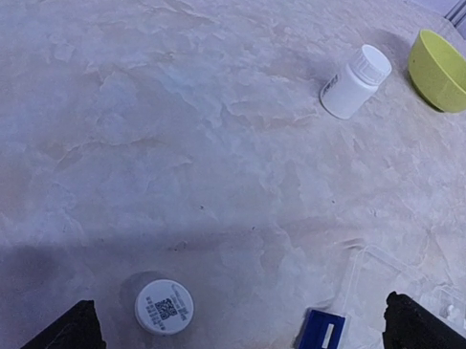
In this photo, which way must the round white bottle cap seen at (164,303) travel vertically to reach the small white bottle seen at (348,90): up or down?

up

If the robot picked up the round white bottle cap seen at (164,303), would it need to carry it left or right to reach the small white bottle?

right

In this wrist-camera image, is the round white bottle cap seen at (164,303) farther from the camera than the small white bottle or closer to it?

closer

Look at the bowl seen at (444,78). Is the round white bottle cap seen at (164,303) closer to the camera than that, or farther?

closer

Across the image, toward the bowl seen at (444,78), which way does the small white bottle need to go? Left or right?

right

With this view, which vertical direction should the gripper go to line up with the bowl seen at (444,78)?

up

